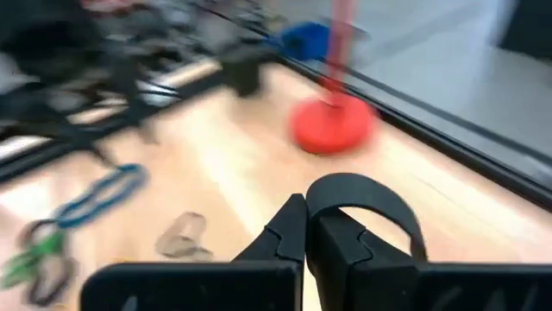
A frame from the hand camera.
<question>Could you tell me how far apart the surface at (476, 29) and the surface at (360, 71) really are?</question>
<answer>approx. 111.3 cm</answer>
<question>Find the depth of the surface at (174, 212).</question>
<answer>approx. 41.6 cm</answer>
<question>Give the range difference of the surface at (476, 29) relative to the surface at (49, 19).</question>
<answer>approx. 212.7 cm</answer>
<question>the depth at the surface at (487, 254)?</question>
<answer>approx. 29.4 cm</answer>
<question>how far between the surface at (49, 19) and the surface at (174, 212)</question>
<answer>approx. 28.3 cm</answer>
